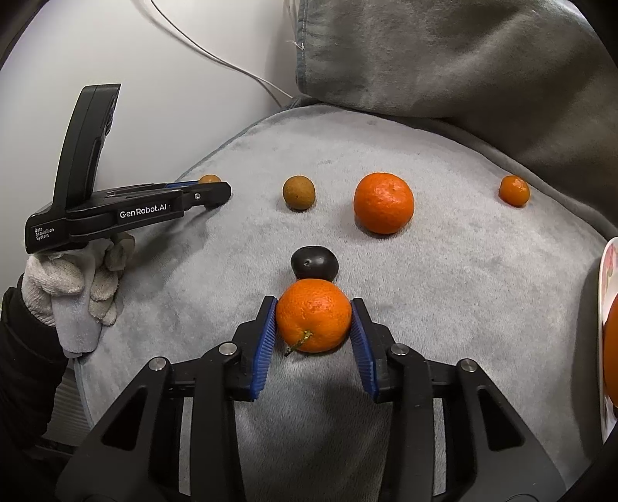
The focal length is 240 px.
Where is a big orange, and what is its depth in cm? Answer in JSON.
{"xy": [314, 312], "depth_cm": 10.0}
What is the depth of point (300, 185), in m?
0.17
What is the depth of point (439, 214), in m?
0.15
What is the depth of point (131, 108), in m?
0.18
